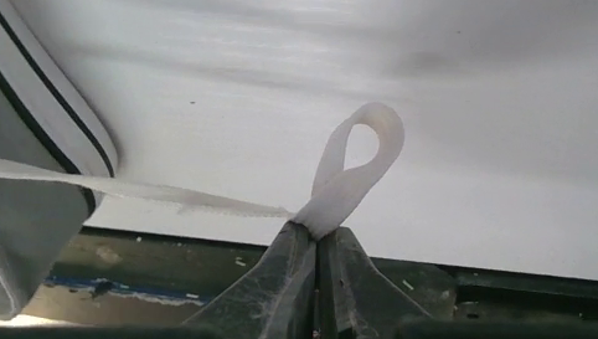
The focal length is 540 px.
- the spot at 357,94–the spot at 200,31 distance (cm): 6
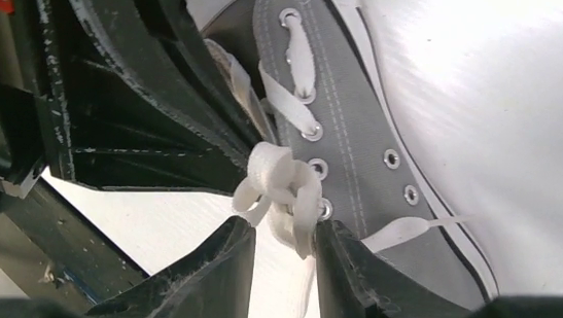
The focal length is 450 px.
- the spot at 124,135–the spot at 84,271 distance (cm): 27
